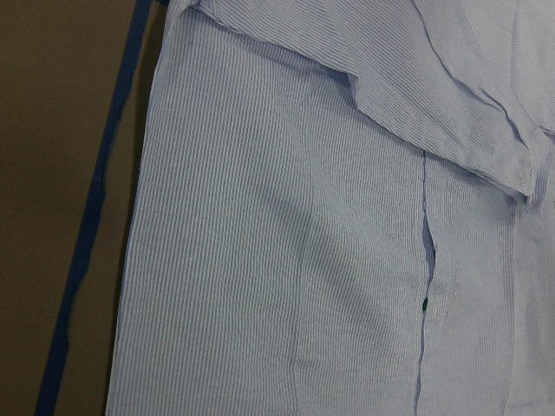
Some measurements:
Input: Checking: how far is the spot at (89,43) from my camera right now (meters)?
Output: 0.255m or so.
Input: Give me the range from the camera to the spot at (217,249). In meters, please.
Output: Approximately 0.280m.
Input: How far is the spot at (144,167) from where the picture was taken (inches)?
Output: Estimated at 10.3in.
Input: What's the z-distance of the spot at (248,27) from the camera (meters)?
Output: Estimated at 0.308m.
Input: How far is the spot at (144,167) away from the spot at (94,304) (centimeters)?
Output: Around 9.0cm, point to point.
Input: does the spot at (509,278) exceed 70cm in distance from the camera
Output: no
